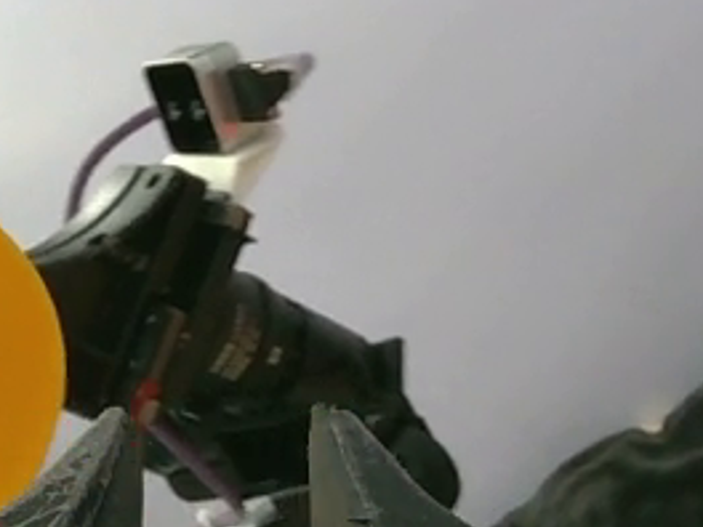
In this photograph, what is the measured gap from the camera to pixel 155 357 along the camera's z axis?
1.240 ft

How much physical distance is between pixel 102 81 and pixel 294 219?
8.25 inches

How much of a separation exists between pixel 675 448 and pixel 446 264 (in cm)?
22.5

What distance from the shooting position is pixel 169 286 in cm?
39.2

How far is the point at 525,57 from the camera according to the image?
2.637 ft

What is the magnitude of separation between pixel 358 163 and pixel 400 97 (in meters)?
0.06

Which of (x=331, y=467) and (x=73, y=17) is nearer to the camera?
(x=331, y=467)

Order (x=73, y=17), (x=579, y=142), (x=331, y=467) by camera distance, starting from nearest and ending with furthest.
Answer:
(x=331, y=467), (x=579, y=142), (x=73, y=17)

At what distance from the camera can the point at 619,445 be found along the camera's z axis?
2.580 ft

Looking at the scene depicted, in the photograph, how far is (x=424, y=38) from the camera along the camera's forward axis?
821 millimetres

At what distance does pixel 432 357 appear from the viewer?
2.824 feet

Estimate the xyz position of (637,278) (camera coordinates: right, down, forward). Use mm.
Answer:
(214, 11, 809)

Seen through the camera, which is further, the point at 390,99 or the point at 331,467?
the point at 390,99

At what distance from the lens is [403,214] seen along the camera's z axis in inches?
33.35

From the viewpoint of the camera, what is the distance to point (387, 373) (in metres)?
0.48

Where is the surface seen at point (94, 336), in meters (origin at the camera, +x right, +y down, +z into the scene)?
(-0.095, 0.027, 0.380)

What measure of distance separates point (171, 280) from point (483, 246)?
1.556 feet

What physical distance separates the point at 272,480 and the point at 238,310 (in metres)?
0.10

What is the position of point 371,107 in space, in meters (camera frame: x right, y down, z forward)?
(0.014, -0.124, 0.841)

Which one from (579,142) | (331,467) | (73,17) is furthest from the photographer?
(73,17)

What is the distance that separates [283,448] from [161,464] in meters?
0.07

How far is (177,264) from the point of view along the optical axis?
392mm
